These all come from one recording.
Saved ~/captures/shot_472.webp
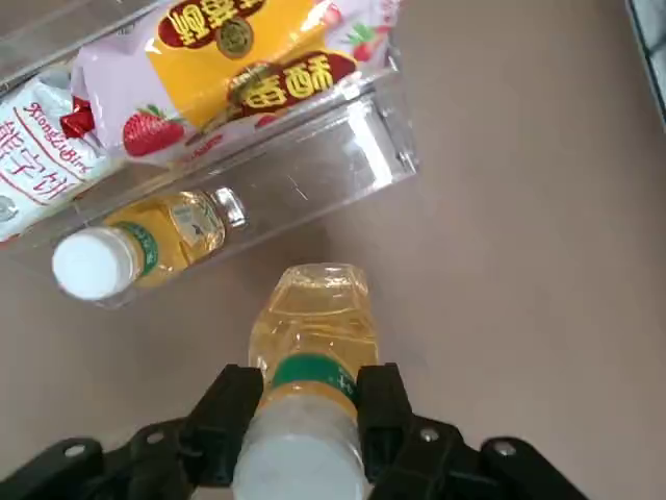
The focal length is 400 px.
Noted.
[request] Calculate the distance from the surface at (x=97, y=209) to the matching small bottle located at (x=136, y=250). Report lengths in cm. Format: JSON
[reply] {"value_cm": 15.1}
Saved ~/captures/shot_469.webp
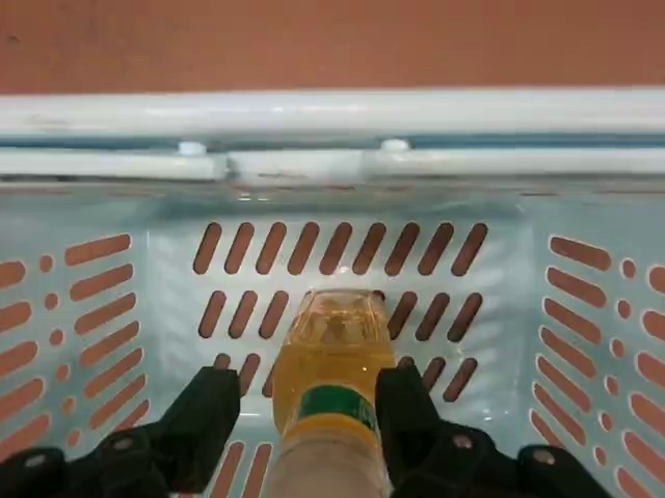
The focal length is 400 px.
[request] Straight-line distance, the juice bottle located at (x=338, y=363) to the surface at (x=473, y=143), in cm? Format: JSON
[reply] {"value_cm": 12.4}
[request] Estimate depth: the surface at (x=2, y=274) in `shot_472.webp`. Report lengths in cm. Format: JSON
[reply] {"value_cm": 39.1}
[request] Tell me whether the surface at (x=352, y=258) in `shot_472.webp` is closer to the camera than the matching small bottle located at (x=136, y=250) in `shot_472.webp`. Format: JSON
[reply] {"value": false}
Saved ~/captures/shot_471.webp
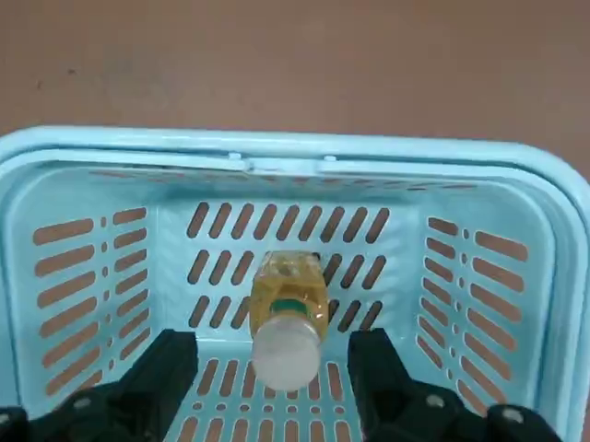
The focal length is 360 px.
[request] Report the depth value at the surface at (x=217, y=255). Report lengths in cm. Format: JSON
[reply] {"value_cm": 35.4}
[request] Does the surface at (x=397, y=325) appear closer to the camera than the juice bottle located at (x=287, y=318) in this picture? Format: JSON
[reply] {"value": false}
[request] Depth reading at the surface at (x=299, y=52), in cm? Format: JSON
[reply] {"value_cm": 32.7}
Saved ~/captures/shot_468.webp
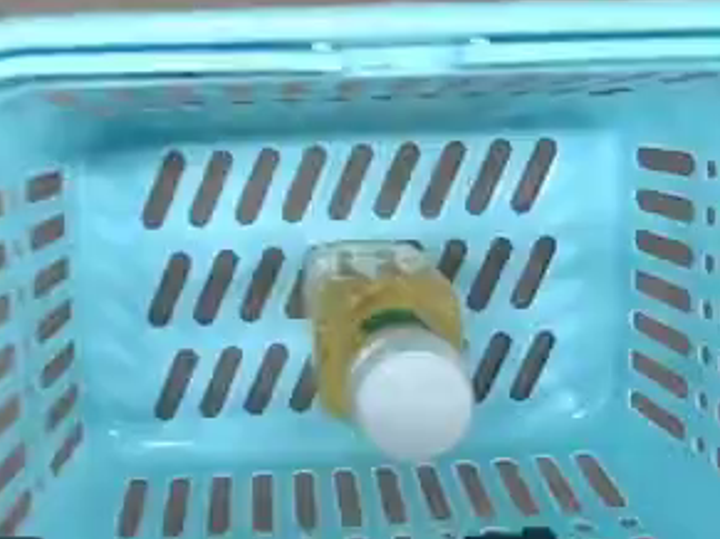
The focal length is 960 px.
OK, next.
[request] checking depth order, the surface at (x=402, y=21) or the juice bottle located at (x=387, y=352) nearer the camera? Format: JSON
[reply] {"value": "surface at (x=402, y=21)"}
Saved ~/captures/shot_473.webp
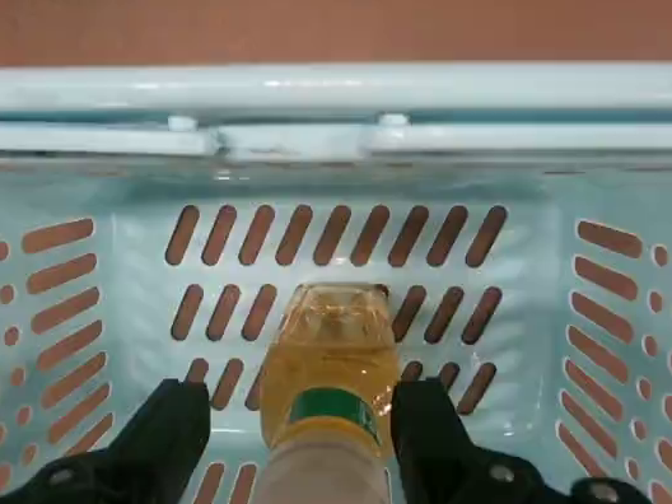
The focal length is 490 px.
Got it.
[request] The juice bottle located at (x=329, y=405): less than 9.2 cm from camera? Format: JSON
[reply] {"value": false}
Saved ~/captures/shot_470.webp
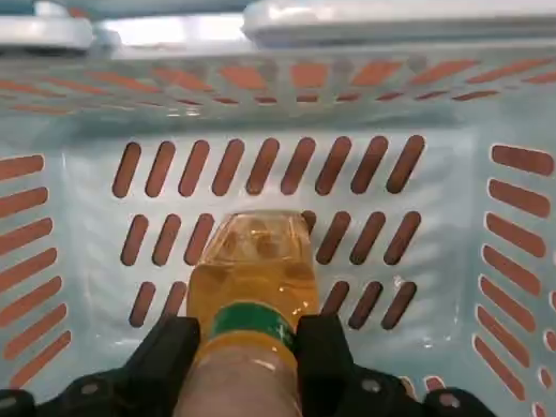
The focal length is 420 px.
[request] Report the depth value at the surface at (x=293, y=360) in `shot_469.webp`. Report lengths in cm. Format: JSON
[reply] {"value_cm": 18.6}
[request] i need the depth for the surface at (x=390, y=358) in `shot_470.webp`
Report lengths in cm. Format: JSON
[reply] {"value_cm": 28.2}
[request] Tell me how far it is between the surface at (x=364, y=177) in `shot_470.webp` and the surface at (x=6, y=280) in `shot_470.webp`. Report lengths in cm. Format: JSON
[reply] {"value_cm": 21.1}
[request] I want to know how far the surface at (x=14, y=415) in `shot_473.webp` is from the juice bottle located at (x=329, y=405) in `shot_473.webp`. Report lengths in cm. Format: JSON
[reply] {"value_cm": 14.9}
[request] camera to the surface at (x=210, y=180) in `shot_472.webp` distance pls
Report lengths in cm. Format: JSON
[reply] {"value_cm": 37.6}
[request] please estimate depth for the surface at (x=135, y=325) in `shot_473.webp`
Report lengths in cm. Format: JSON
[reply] {"value_cm": 30.0}
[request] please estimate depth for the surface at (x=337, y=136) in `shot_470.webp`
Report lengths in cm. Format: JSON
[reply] {"value_cm": 25.2}
